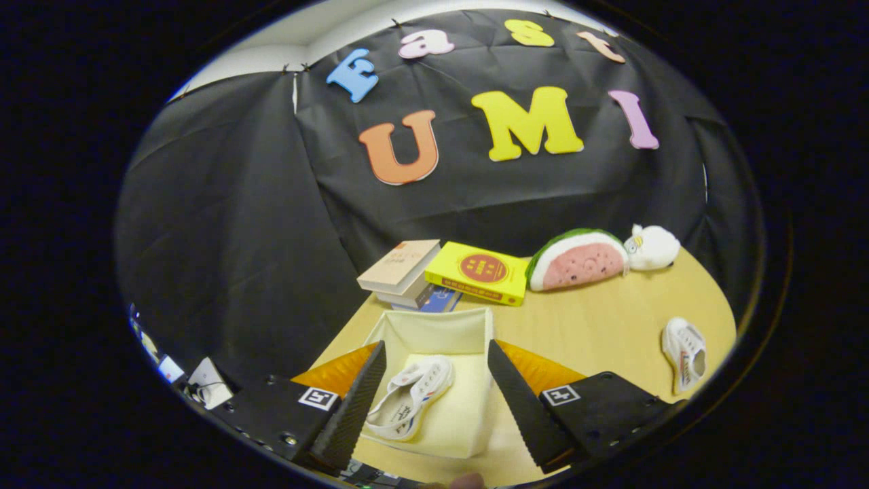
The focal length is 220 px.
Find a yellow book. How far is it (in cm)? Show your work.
Location: (478, 272)
Endpoints: (431, 260), (525, 284)
Apparent size = sqrt((525 - 431)^2 + (284 - 260)^2) = 97 px
Physical size ≈ 26.4 cm
Depth = focal length * physical size / apparent size = 220 * 26.4 / 97 = 59.9 cm
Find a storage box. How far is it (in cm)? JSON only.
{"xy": [438, 326], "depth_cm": 34.5}
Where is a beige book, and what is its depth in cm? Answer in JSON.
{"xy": [400, 265], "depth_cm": 64.4}
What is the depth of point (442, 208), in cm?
80.1
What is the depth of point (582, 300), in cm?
45.9
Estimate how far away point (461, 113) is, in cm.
62.7
